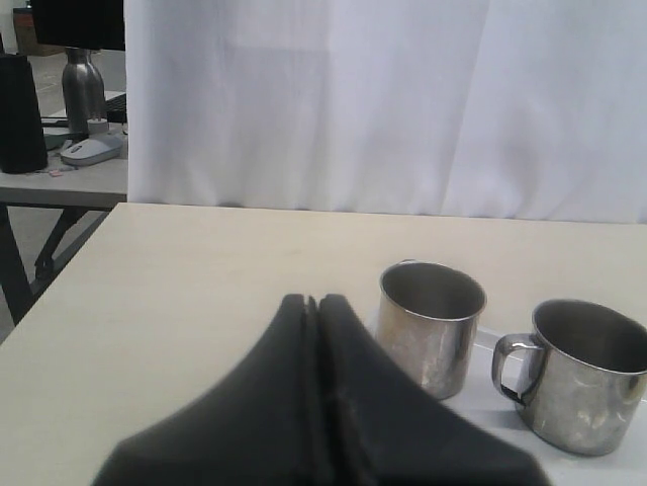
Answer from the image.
What's the camera depth reading for the computer mouse at (89, 151), in m? Answer in JSON.
Answer: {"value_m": 0.894}
I'm wondering how far the grey side desk at (61, 182) is from the steel bottle at (84, 85). [m] Answer in JSON.
Answer: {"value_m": 0.292}
Between the surface at (326, 146) and the black box at (20, 112), which is nearer the lens? Answer in JSON.
Answer: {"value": "surface at (326, 146)"}
Checking: how far is the grey side desk at (61, 182) from my camera right now, in m? Answer in JSON.
Answer: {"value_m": 0.795}
If you measured from the camera, how much farther would the steel bottle at (84, 85) be than the surface at (622, 368), in m? Answer in JSON.
Answer: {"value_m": 0.651}
